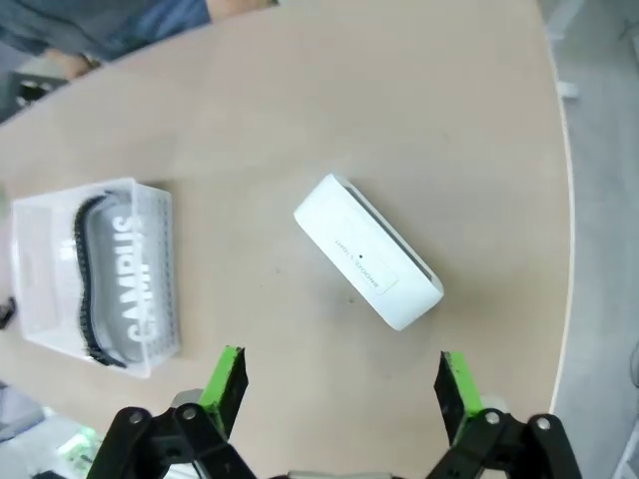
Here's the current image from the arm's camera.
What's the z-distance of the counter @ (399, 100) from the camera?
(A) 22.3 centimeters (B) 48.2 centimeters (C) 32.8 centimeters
C
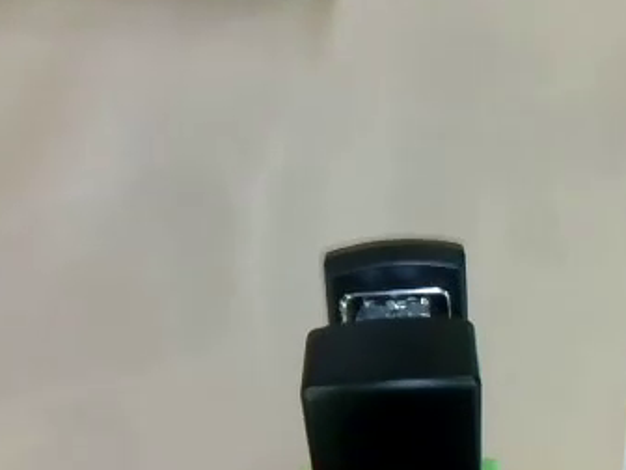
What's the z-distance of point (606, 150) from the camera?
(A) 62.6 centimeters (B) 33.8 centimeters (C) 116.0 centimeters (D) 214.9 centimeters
B
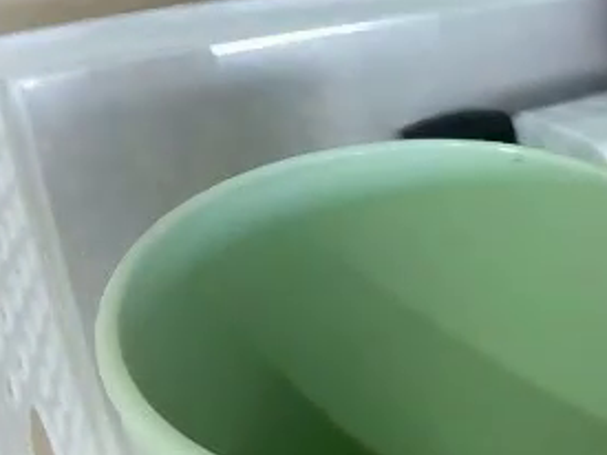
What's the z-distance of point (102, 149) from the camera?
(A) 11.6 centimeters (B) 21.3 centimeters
B
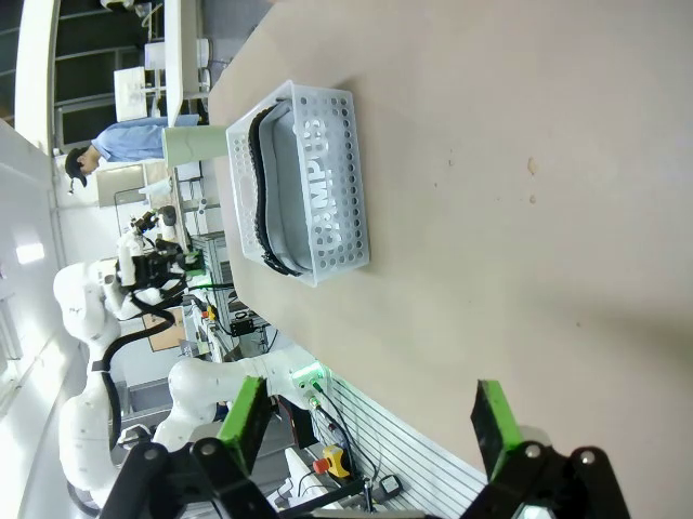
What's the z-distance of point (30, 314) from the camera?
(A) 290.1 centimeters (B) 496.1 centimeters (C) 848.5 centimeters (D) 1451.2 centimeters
A
